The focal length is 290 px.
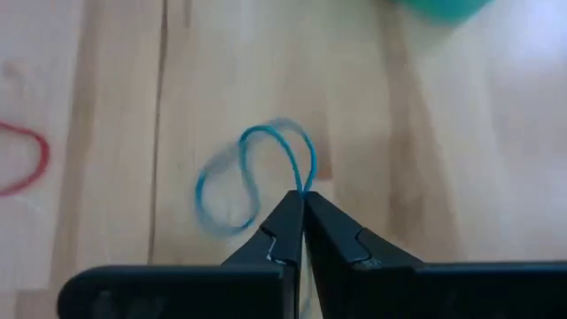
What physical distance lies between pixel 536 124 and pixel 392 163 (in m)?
0.079

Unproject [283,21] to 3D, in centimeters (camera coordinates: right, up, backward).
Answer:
(0.1, 7.4, -15.6)

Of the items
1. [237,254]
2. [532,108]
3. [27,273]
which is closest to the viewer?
[237,254]

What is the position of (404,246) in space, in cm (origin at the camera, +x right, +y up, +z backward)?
(5.6, -4.1, -13.2)

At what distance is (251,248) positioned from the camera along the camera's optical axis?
2.54 inches

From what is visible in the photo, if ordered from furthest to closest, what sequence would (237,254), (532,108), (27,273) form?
(532,108), (27,273), (237,254)

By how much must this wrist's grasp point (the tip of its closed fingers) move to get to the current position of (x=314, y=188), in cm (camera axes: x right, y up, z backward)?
(0.5, 0.4, -2.8)

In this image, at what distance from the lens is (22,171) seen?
0.447ft

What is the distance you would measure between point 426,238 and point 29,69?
0.704ft

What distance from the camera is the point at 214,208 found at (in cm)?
13.4

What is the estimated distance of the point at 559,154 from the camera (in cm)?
14.2

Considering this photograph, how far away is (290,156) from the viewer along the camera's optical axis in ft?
0.459

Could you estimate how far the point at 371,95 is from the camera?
0.147 meters

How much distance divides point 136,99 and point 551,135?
0.691 feet

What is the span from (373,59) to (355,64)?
0.033 ft

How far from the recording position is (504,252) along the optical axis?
132mm

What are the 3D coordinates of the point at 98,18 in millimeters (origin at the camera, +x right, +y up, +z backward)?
(-99, 76, -154)

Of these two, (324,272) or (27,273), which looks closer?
(324,272)

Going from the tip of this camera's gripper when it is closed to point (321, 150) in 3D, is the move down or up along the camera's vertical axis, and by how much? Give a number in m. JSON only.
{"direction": "up", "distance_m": 0.022}

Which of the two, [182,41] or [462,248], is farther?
[182,41]

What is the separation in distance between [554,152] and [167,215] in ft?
0.627

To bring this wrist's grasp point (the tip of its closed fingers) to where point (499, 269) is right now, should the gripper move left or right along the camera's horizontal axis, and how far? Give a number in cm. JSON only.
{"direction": "right", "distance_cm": 1.6}

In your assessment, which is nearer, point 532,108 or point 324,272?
point 324,272

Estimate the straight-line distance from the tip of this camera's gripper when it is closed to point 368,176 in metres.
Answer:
0.044

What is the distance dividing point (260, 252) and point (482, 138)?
136 millimetres

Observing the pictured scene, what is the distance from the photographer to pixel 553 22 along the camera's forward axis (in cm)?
15.8

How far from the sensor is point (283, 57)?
15.1cm
